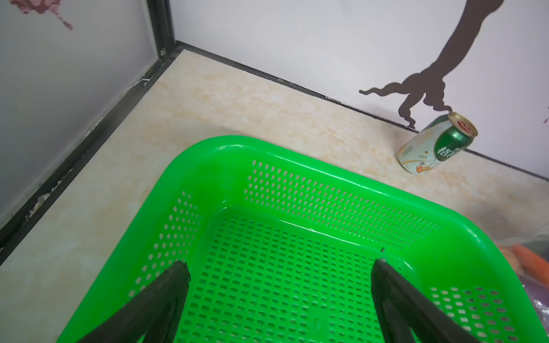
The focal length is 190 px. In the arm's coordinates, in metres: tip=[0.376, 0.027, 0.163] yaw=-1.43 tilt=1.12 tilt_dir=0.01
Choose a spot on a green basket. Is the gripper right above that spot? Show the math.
Green basket: pixel (279, 226)
Where the gripper would land: (242, 296)
Offset right in the image ~ 0.043 m
Offset up in the image ~ 0.075 m
Image right, in the arm's axes = (cos(yaw), sin(yaw)) = (cos(-1.43), sin(-1.43)) = (0.140, -0.990)
Image up, in the arm's axes = (-sin(yaw), cos(yaw)) = (0.990, 0.140)
Move = offset right * image right + offset up * image up = 0.043 * (0.140, -0.990) + 0.075 * (0.990, 0.140) = (0.080, -0.032) m
New position = tip + move = (0.376, 0.027) + (0.080, -0.032) = (0.456, -0.005) m
Length of the move = sqrt(0.080**2 + (-0.032)**2) = 0.086 m
Lined up (within 0.02 m)? 0.086 >= 0.02, so no
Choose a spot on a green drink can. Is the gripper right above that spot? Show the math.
Green drink can: pixel (449, 135)
Where the gripper would land: (242, 296)
Offset right in the image ~ 0.314 m
Offset up in the image ~ 0.207 m
Image right, in the arm's axes = (cos(yaw), sin(yaw)) = (cos(-1.43), sin(-1.43)) = (0.140, -0.990)
Image up, in the arm's axes = (-sin(yaw), cos(yaw)) = (0.990, 0.140)
Move = offset right * image right + offset up * image up = 0.314 * (0.140, -0.990) + 0.207 * (0.990, 0.140) = (0.249, -0.282) m
New position = tip + move = (0.376, 0.027) + (0.249, -0.282) = (0.625, -0.255) m
Length of the move = sqrt(0.249**2 + (-0.282)**2) = 0.376 m
Lined up (within 0.02 m)? 0.376 >= 0.02, so no
